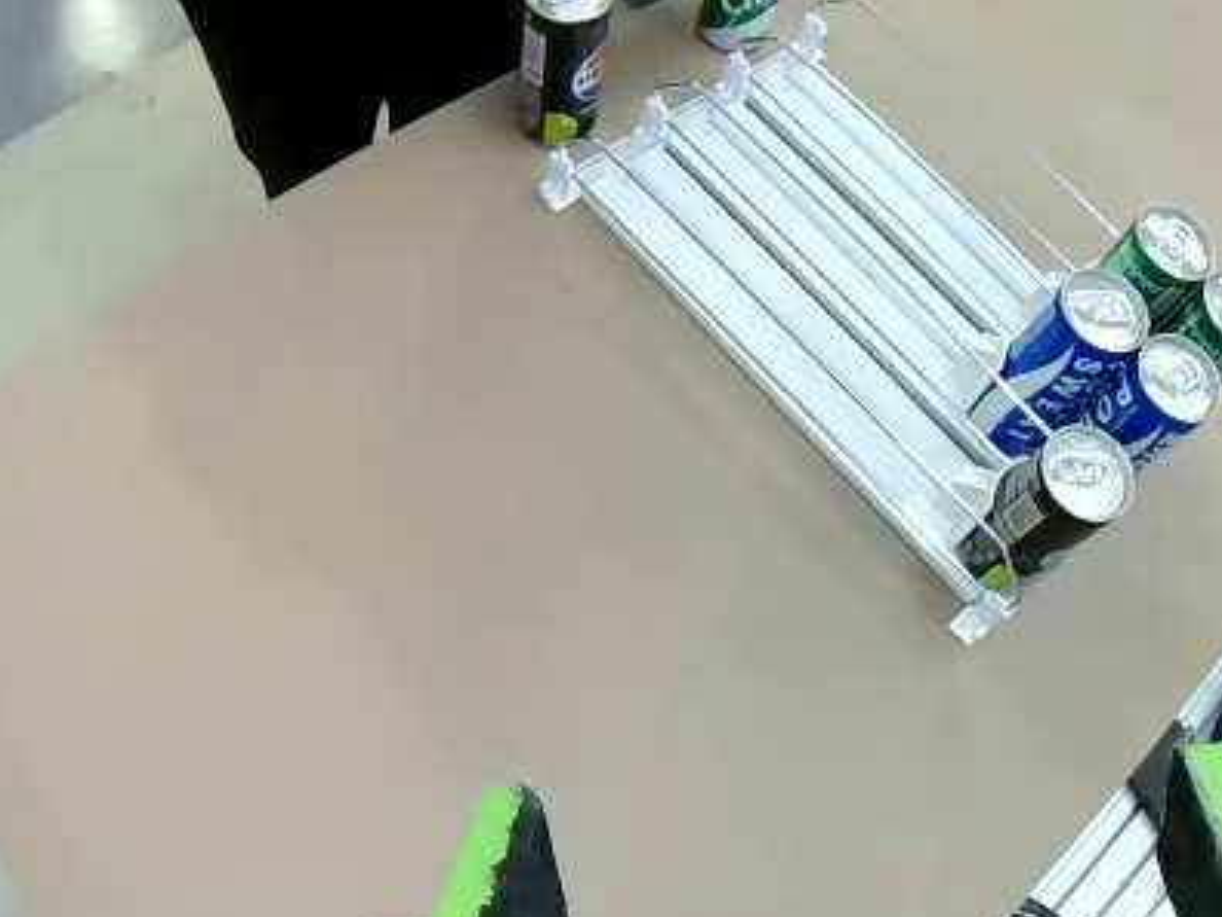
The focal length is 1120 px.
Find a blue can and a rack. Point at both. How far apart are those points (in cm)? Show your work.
Blue can: pixel (1090, 331), depth ≈ 55.1 cm
Rack: pixel (862, 288), depth ≈ 69.6 cm
Difference across the image ≈ 11.3 cm
Depth difference = 69.6 - 55.1 = 14.5 cm
Total distance = sqrt(difference across the image^2 + depth difference^2) = sqrt(11.3^2 + 14.5^2) = 18.4 cm
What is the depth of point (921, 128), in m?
0.77
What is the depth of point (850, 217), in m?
0.72
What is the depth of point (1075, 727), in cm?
61.5
